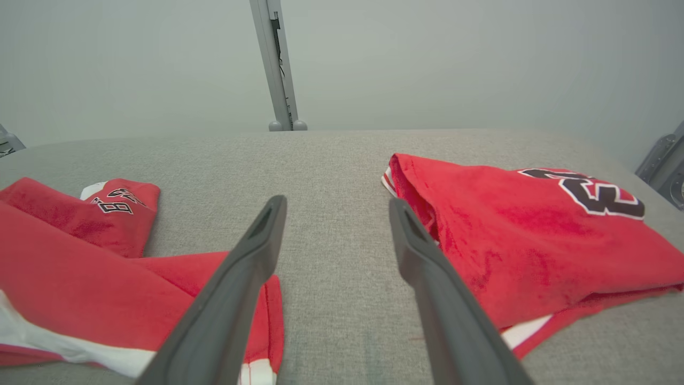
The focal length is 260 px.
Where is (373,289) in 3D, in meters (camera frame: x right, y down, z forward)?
(0.025, 0.076, 0.196)

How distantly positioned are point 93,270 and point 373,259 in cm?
19.2

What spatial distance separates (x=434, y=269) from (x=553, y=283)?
14.1cm

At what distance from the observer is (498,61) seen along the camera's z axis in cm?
58.0

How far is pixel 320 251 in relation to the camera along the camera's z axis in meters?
0.22

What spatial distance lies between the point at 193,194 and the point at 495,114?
69.7 centimetres

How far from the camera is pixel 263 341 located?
16.3cm

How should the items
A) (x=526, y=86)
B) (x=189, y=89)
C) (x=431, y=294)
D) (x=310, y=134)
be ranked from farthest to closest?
(x=189, y=89) > (x=526, y=86) > (x=310, y=134) > (x=431, y=294)

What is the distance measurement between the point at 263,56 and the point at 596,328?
28.10 inches

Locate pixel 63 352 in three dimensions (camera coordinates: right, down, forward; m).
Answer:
(-0.173, 0.102, 0.150)

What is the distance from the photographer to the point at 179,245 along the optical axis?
0.24m

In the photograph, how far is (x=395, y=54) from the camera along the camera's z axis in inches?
23.37

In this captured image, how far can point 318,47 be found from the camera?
60.1cm

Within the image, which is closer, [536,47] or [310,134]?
[310,134]

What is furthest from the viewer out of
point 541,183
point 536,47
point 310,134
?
point 536,47

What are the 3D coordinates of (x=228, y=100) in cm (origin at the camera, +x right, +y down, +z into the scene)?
(-30.3, -23.8, 70.1)

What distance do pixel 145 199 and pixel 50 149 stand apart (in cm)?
37.0

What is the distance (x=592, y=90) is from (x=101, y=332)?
3.017 feet

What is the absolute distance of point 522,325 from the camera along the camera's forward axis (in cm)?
16.3

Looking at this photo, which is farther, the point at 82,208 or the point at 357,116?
the point at 357,116

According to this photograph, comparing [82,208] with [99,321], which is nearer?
[99,321]

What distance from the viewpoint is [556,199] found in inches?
8.22

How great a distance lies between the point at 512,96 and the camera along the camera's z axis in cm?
62.5
